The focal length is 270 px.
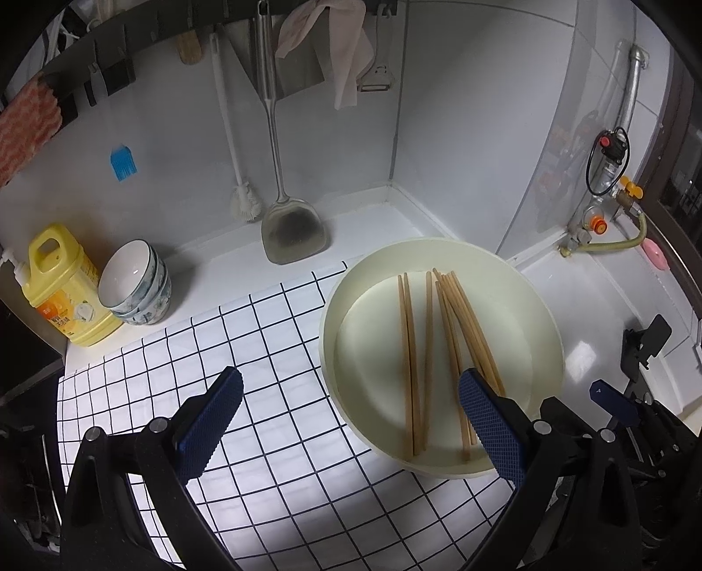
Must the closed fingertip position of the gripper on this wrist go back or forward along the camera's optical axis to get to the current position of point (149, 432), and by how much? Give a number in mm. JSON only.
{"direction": "back", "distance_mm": 73}

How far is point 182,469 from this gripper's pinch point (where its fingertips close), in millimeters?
92

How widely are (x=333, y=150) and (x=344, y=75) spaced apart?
0.166 meters

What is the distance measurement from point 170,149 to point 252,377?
32.5 cm

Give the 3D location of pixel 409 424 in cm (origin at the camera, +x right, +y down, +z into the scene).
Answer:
(6.2, 13.9, 25.6)

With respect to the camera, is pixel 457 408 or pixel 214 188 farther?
pixel 214 188

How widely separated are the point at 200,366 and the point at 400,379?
25.7 cm

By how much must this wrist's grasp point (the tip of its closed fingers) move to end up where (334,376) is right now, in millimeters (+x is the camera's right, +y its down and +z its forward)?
(-18, 57, 158)

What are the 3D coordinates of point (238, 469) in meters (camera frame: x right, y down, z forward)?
(-0.129, 0.199, 0.239)

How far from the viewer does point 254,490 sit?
0.225 m

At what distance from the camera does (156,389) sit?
283 mm

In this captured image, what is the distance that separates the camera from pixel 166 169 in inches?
11.10

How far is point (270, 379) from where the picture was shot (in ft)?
1.009

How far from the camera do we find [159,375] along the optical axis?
0.964ft

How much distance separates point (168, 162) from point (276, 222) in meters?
0.189

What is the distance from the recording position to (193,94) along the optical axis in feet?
0.737

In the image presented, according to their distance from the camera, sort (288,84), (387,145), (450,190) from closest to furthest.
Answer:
(288,84) < (450,190) < (387,145)

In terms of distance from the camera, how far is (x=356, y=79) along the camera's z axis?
259 mm

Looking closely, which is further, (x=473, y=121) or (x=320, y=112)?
(x=320, y=112)

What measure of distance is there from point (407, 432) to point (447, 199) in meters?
0.339

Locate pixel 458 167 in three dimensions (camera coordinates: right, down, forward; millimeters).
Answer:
(156, -184, 339)

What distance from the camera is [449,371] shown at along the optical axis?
29.3 centimetres

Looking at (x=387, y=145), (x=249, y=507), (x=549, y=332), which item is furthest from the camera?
(x=387, y=145)

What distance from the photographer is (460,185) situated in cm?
35.3

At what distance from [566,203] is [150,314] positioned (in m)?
0.711

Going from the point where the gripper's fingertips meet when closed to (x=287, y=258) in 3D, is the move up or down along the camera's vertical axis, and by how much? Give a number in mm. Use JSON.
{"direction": "up", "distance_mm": 89}
